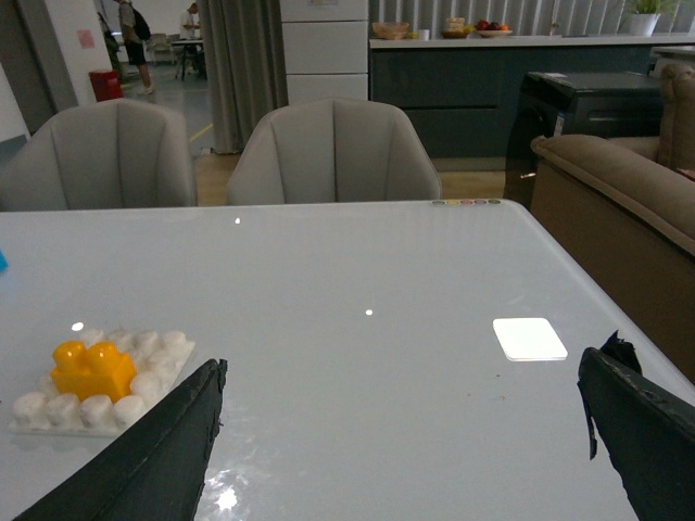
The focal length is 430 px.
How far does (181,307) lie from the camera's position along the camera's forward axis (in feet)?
1.90

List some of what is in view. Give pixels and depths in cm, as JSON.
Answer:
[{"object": "brown sofa", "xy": [620, 186], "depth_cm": 115.5}, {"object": "yellow block", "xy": [92, 368], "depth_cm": 39.0}]

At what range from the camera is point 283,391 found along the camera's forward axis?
0.44m

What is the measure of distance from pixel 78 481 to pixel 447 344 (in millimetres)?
469

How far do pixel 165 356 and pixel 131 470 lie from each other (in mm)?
421

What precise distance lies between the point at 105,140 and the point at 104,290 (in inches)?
23.68

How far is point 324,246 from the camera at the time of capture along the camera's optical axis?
0.72 meters

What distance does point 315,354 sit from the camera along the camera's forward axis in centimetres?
49.3

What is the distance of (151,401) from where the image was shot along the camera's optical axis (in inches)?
16.12

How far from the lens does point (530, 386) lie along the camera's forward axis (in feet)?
1.45

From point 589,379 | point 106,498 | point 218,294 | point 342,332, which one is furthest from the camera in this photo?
point 218,294

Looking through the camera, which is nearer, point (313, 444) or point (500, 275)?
point (313, 444)

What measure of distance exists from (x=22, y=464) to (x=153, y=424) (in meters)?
0.41

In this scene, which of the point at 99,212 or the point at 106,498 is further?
the point at 99,212

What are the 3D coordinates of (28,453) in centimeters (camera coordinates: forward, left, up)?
(37.9, 28.3, -16.6)

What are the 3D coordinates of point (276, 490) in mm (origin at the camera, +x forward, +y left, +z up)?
(350, 59, -183)

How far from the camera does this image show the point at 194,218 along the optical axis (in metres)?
0.83

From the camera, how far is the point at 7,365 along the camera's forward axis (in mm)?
479
